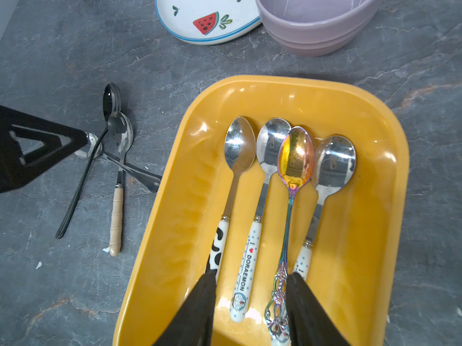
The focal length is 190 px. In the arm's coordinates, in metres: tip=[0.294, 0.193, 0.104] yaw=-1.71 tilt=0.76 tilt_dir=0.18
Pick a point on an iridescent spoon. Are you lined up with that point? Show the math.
Iridescent spoon: at (297, 148)
Where the gripper would land, going straight down: (277, 257)
Offset right in the picture ≈ 0.023 m
Offset up in the picture ≈ 0.090 m
Picture right, in the arm's axes = (cos(yaw), sin(yaw)) = (cos(-1.71), sin(-1.71)) = (-0.139, -0.990)
Picture up, in the arm's axes = (-sin(yaw), cos(yaw)) = (0.990, -0.139)
Move = offset right × picture right + offset up × picture up = 0.023 × (-0.139, -0.990) + 0.090 × (0.990, -0.139) = (0.086, -0.035) m
Goal = tip + move = (0.294, 0.193) + (0.086, -0.035) = (0.380, 0.158) m
Distance to move = √(0.086² + (-0.035)²) = 0.093 m
Lined up (within 0.02 m)? 0.093 ≥ 0.02, so no
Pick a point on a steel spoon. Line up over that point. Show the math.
Steel spoon: at (276, 129)
Where the gripper would land, going straight down: (277, 257)
Offset right in the picture ≈ 0.004 m
Offset up in the picture ≈ 0.111 m
Picture right, in the arm's axes = (cos(yaw), sin(yaw)) = (cos(-1.71), sin(-1.71)) = (-0.139, -0.990)
Picture up, in the arm's axes = (-sin(yaw), cos(yaw)) = (0.990, -0.139)
Move = offset right × picture right + offset up × picture up = 0.004 × (-0.139, -0.990) + 0.111 × (0.990, -0.139) = (0.109, -0.019) m
Goal = tip + move = (0.294, 0.193) + (0.109, -0.019) = (0.403, 0.174) m
Distance to move = √(0.109² + (-0.019)²) = 0.111 m
Already lined up (within 0.02 m)? 0.111 ≥ 0.02, so no
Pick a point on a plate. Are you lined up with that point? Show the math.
Plate: at (202, 22)
Where the gripper would land, going straight down: (277, 257)
Offset right in the picture ≈ -0.092 m
Offset up in the picture ≈ 0.274 m
Picture right, in the arm's axes = (cos(yaw), sin(yaw)) = (cos(-1.71), sin(-1.71)) = (-0.139, -0.990)
Picture up, in the arm's axes = (-sin(yaw), cos(yaw)) = (0.990, -0.139)
Move = offset right × picture right + offset up × picture up = -0.092 × (-0.139, -0.990) + 0.274 × (0.990, -0.139) = (0.284, 0.053) m
Goal = tip + move = (0.294, 0.193) + (0.284, 0.053) = (0.578, 0.246) m
Distance to move = √(0.284² + 0.053²) = 0.289 m
Lined up (within 0.02 m)? 0.289 ≥ 0.02, so no
